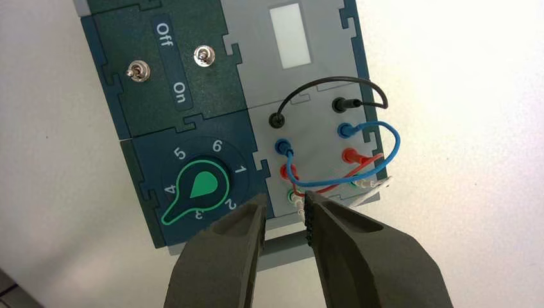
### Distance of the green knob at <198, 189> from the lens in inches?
Roughly 8.5 inches.

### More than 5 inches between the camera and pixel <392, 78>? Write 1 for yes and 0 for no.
1

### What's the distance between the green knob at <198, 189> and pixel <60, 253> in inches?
Roughly 9.5 inches.

